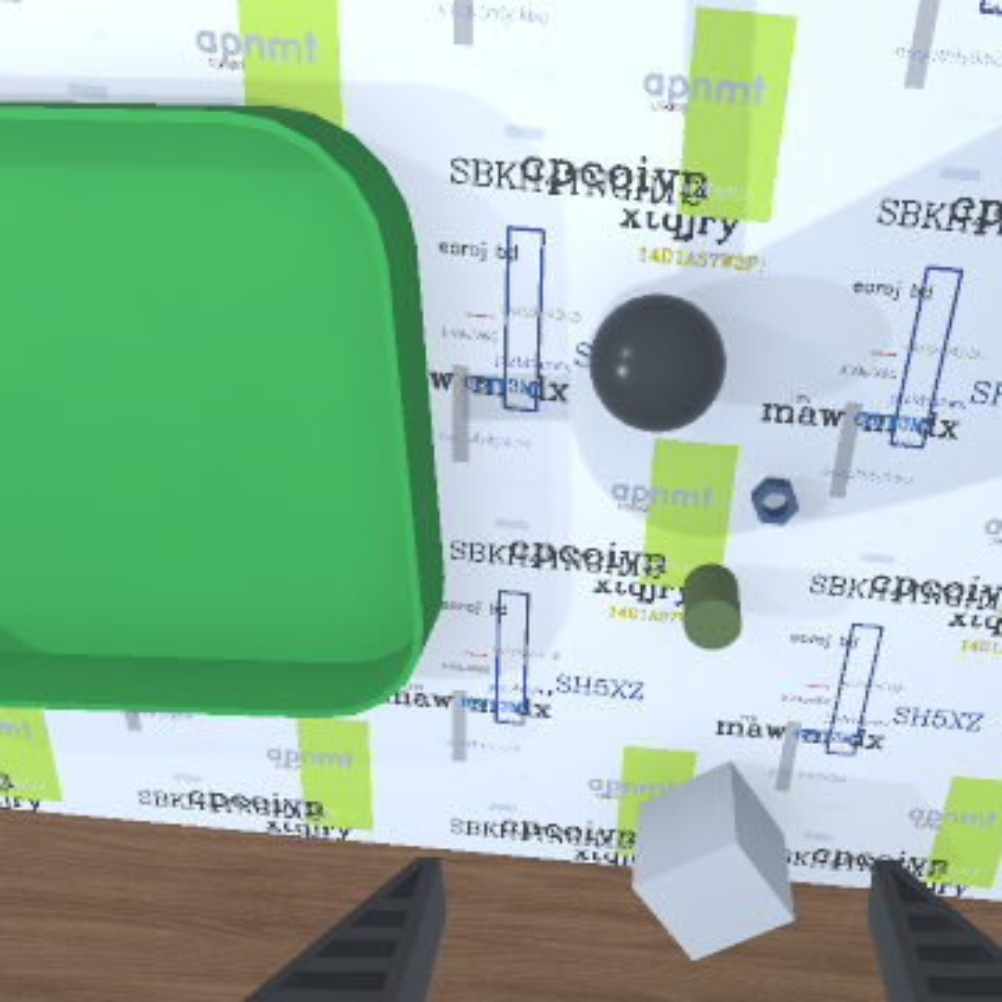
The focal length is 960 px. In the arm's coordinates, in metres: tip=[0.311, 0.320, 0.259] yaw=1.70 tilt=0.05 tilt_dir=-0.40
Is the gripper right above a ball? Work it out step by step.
Ball: pixel (658, 363)
Where the gripper would land: (672, 391)
Offset right in the image ≈ -0.006 m
Offset up in the image ≈ 0.012 m
Image right, in the arm's axes = (cos(yaw), sin(yaw)) = (cos(1.70), sin(1.70)) = (-0.129, 0.992)
Image up, in the arm's axes = (-sin(yaw), cos(yaw)) = (-0.992, -0.129)
Move = offset right · image right + offset up · image up = -0.006 · (-0.129, 0.992) + 0.012 · (-0.992, -0.129) = (-0.011, -0.007) m
New position = tip + move = (0.311, 0.320) + (-0.011, -0.007) = (0.300, 0.313) m
Length of the move = √((-0.011)² + (-0.007)²) = 0.013 m
Lined up (within 0.02 m)? 0.013 < 0.02, so yes
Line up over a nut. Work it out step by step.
Nut: pixel (777, 513)
Where the gripper would land: (672, 391)
Offset right in the image ≈ 0.050 m
Offset up in the image ≈ -0.076 m
Image right, in the arm's axes = (cos(yaw), sin(yaw)) = (cos(1.70), sin(1.70)) = (-0.129, 0.992)
Image up, in the arm's axes = (-sin(yaw), cos(yaw)) = (-0.992, -0.129)
Move = offset right · image right + offset up · image up = 0.050 · (-0.129, 0.992) + (-0.076) · (-0.992, -0.129) = (0.069, 0.059) m
New position = tip + move = (0.311, 0.320) + (0.069, 0.059) = (0.380, 0.379) m
Length of the move = √(0.069² + 0.059²) = 0.091 m
Already lined up (within 0.02 m)? 0.091 ≥ 0.02, so no
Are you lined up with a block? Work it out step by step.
Block: pixel (711, 861)
Where the gripper would land: (672, 391)
Offset right in the image ≈ 0.021 m
Offset up in the image ≈ -0.241 m
Image right, in the arm's axes = (cos(yaw), sin(yaw)) = (cos(1.70), sin(1.70)) = (-0.129, 0.992)
Image up, in the arm's axes = (-sin(yaw), cos(yaw)) = (-0.992, -0.129)
Move = offset right · image right + offset up · image up = 0.021 · (-0.129, 0.992) + (-0.241) · (-0.992, -0.129) = (0.236, 0.052) m
New position = tip + move = (0.311, 0.320) + (0.236, 0.052) = (0.547, 0.372) m
Length of the move = √(0.236² + 0.052²) = 0.242 m
Lined up (within 0.02 m)? 0.242 ≥ 0.02, so no
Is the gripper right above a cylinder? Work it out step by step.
Cylinder: pixel (711, 608)
Where the gripper would land: (672, 391)
Offset right in the image ≈ 0.019 m
Offset up in the image ≈ -0.111 m
Image right, in the arm's axes = (cos(yaw), sin(yaw)) = (cos(1.70), sin(1.70)) = (-0.129, 0.992)
Image up, in the arm's axes = (-sin(yaw), cos(yaw)) = (-0.992, -0.129)
Move = offset right · image right + offset up · image up = 0.019 · (-0.129, 0.992) + (-0.111) · (-0.992, -0.129) = (0.108, 0.033) m
New position = tip + move = (0.311, 0.320) + (0.108, 0.033) = (0.419, 0.353) m
Length of the move = √(0.108² + 0.033²) = 0.113 m
Lined up (within 0.02 m)? 0.113 ≥ 0.02, so no
